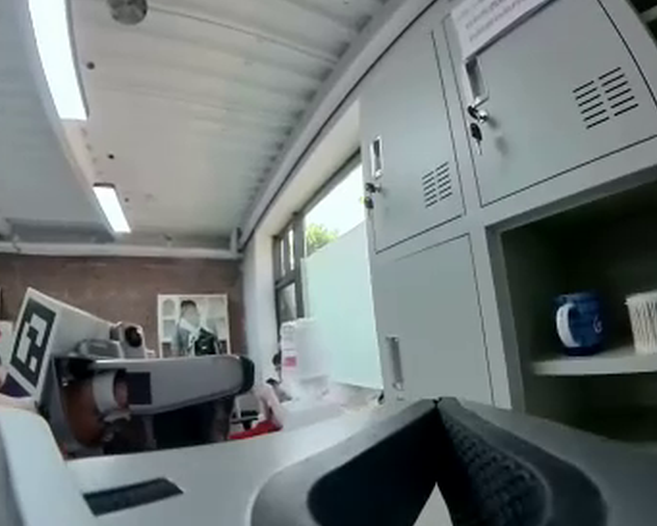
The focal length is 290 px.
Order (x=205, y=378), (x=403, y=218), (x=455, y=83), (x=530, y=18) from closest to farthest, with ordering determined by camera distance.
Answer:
(x=205, y=378), (x=530, y=18), (x=455, y=83), (x=403, y=218)

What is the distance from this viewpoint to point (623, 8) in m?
0.16

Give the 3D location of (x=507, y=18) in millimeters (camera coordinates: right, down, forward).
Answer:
(251, -405, 321)

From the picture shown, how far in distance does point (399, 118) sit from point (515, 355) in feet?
1.75

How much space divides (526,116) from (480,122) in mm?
84

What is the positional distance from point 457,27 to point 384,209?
40.5cm

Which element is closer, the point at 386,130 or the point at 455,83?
the point at 455,83

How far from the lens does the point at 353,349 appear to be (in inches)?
94.45

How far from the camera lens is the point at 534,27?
0.931 feet

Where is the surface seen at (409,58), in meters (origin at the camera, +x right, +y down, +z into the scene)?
(0.152, -0.470, 0.569)

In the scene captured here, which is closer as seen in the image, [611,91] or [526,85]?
[611,91]

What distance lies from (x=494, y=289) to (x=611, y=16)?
1.393 feet

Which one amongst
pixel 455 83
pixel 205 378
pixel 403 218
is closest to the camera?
pixel 205 378

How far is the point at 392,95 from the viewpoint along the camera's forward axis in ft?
2.05

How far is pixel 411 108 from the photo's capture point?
553 millimetres

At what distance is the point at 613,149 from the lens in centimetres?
20.4

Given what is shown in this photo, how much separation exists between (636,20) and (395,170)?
19.60 inches

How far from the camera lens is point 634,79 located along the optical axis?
169 millimetres

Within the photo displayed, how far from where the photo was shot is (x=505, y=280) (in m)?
0.38

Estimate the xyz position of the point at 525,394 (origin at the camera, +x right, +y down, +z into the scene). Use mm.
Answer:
(284, 210, 353)

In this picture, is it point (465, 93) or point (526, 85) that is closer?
point (526, 85)

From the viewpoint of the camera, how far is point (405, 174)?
1.847 feet

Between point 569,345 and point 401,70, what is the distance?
2.204 feet
